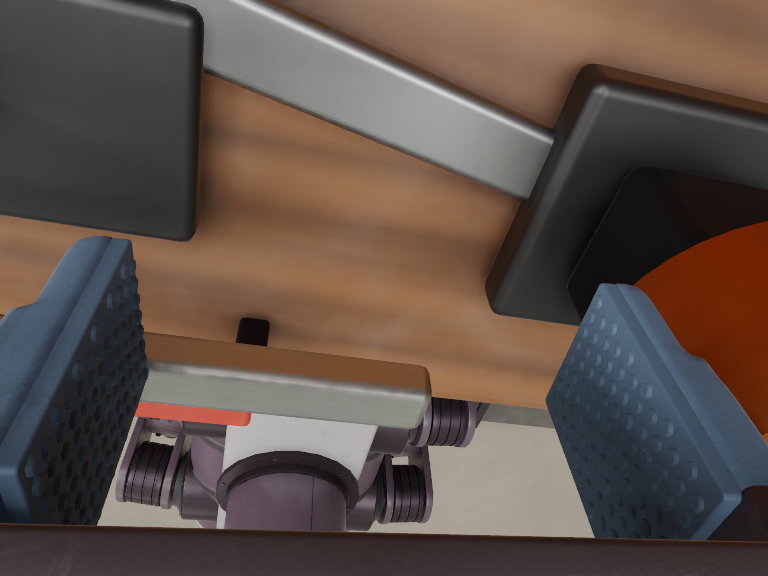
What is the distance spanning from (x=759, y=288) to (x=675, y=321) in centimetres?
2.3

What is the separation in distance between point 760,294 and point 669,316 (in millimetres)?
24

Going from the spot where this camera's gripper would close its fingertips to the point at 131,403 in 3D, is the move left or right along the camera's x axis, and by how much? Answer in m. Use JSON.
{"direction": "left", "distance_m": 0.048}

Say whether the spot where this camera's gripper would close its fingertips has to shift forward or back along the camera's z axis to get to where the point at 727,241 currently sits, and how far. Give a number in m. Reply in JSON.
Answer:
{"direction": "forward", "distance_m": 0.045}

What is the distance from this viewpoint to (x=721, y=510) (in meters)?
0.088

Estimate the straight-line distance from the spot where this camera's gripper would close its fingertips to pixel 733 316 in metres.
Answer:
0.102

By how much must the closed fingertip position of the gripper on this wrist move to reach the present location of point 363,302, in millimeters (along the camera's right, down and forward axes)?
(-7, -2, 179)

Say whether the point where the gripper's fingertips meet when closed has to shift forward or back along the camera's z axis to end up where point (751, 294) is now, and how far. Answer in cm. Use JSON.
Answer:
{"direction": "forward", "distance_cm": 3.0}

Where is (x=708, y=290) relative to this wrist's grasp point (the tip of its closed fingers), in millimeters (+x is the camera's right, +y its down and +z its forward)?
(96, -9, 38)

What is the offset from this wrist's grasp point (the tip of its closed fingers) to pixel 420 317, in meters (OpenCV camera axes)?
(0.023, 0.007, 0.188)

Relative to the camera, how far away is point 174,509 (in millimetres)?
1958

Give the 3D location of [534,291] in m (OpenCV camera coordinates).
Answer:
(0.070, 0.002, 0.277)

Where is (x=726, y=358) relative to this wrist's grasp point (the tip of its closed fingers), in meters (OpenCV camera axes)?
(0.093, 0.009, 0.023)

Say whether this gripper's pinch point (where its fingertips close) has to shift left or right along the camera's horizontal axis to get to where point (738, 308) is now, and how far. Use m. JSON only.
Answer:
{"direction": "right", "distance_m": 0.100}

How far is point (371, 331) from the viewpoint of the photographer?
0.324 meters

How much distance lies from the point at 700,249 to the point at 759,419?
0.056 m

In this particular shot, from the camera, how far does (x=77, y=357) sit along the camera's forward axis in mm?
89

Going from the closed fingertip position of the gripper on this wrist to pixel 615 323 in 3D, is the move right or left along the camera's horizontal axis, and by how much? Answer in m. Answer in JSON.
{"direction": "right", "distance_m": 0.050}

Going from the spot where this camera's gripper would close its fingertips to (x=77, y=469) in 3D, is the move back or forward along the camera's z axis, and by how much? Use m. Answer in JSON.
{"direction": "back", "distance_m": 0.038}

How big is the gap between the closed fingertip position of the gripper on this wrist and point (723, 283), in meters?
0.107
